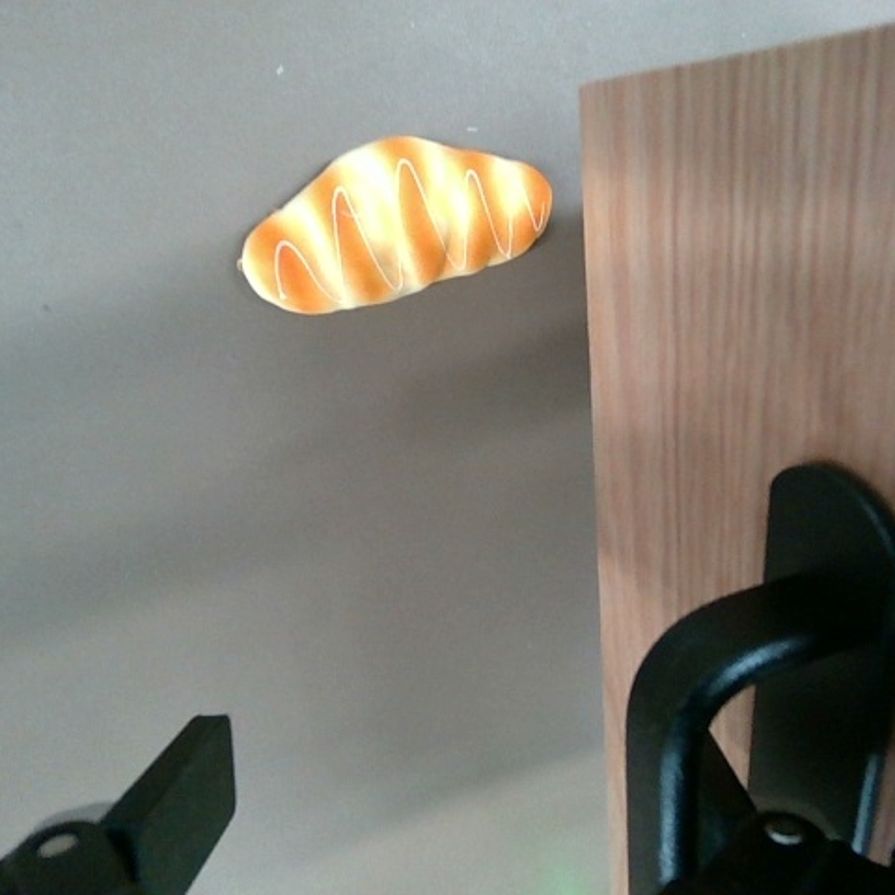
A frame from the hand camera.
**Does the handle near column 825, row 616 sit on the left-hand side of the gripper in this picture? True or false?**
false

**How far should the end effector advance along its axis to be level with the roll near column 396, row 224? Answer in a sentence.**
The forward distance from the fingertips along the gripper's axis to the roll near column 396, row 224 is 147 millimetres.

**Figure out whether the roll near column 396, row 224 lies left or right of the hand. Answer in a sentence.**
Relative to the gripper, the roll near column 396, row 224 is on the left.

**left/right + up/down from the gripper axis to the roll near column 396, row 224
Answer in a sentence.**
To line the gripper up with the roll near column 396, row 224 in its own frame, it should move 26 millimetres left and 123 millimetres up.

